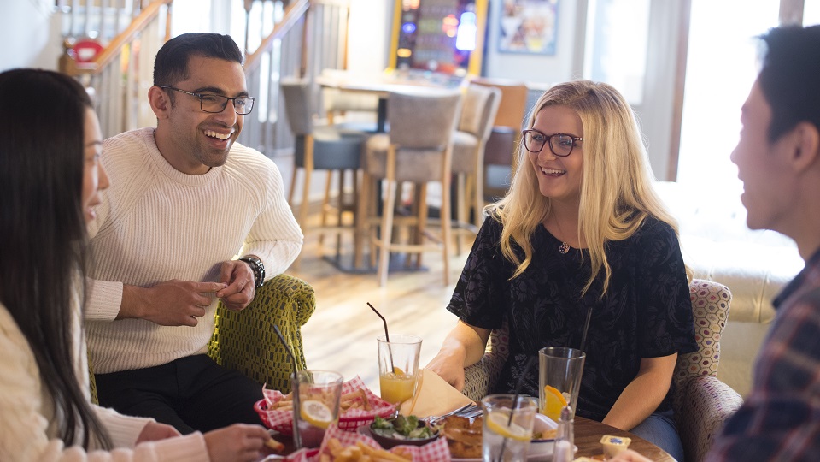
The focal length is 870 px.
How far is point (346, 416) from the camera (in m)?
1.474
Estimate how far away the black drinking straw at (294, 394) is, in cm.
132.0
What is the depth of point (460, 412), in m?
1.592
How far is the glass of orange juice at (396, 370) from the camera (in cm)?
153.7
